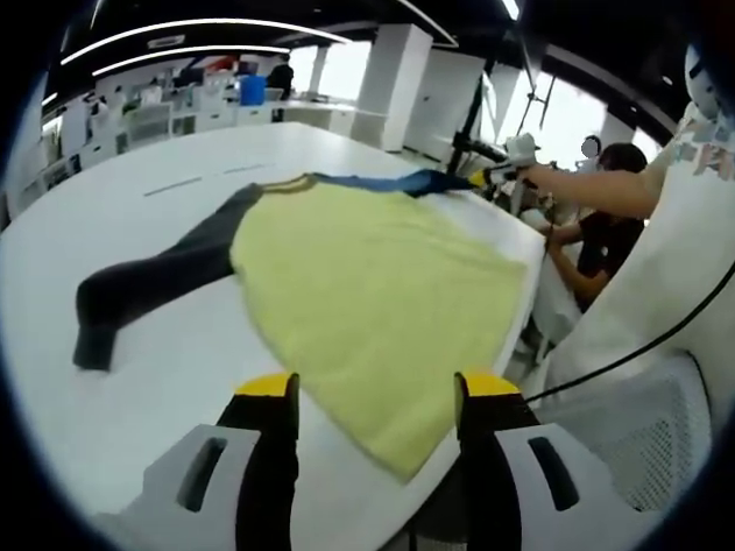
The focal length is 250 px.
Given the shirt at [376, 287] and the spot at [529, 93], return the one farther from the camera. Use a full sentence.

Seen from the camera, of the shirt at [376, 287] and the spot at [529, 93] the further one is the spot at [529, 93].

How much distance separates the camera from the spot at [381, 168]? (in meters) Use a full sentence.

Seen from the camera, the spot at [381, 168] lies at a depth of 0.59m.

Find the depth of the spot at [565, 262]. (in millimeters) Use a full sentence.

In this image, the depth of the spot at [565, 262] is roughly 706mm.

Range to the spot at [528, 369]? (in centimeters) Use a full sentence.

Seen from the camera, the spot at [528, 369] lies at a depth of 86cm.

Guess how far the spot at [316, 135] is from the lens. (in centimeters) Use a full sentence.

The estimated depth of the spot at [316, 135] from the camera is 79cm.

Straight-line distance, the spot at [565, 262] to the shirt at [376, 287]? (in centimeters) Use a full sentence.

The shirt at [376, 287] lies at a distance from the spot at [565, 262] of about 86cm.

